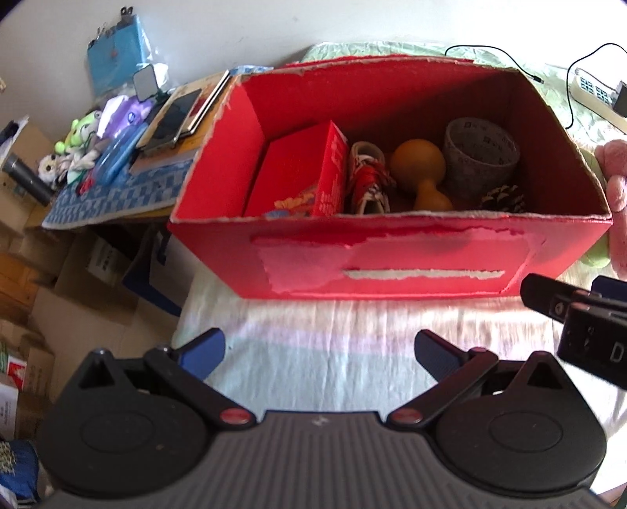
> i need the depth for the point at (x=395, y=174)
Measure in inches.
10.6 in
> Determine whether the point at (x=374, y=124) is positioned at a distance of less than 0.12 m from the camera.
nope
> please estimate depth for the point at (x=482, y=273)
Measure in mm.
185 mm
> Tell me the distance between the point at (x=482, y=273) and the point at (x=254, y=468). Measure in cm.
19.2 cm
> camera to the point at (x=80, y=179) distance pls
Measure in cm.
50.4 cm
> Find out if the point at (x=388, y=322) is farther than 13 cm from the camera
yep
